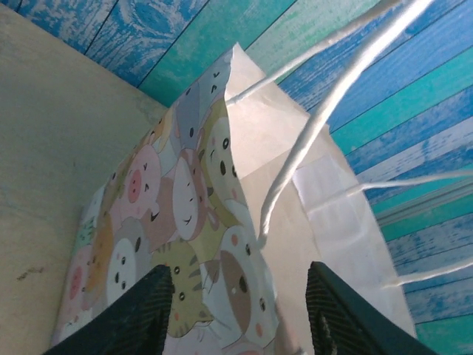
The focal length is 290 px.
In the left-right direction, the paper bag seen at (185, 221) is displaced from the claw by 3.1 centimeters to the left.
In camera coordinates, the paper bag seen at (185, 221) has a depth of 16.3 centimeters.
